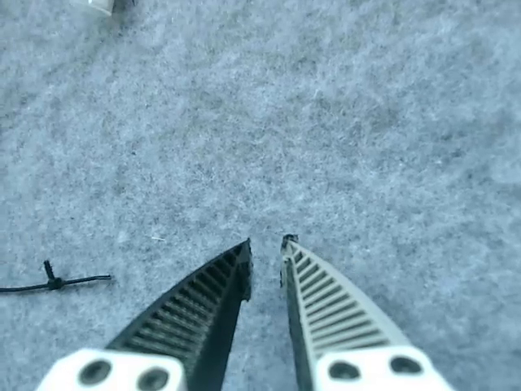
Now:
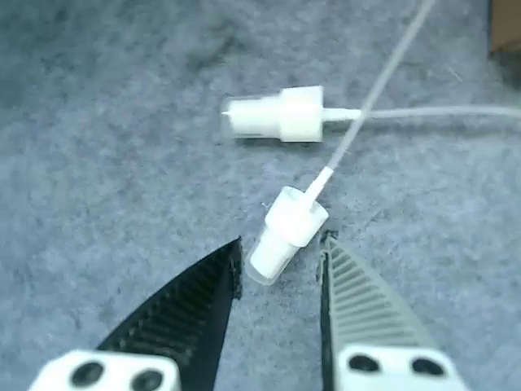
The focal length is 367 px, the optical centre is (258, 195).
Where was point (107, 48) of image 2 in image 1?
out of view
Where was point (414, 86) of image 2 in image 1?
out of view
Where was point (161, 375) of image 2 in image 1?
on the gripper
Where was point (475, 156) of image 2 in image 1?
out of view
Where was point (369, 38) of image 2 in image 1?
out of view
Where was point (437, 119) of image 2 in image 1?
out of view
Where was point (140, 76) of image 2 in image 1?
out of view
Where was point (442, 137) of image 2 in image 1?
out of view
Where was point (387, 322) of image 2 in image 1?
on the gripper
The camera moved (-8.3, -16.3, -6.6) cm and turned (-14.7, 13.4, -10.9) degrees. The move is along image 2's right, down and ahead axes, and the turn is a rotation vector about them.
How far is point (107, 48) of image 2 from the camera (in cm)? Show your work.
In image 1: out of view, so can't triangulate
Estimated depth ~ 18.2 cm
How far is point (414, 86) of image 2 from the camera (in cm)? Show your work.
In image 1: out of view, so can't triangulate
Estimated depth ~ 16.3 cm
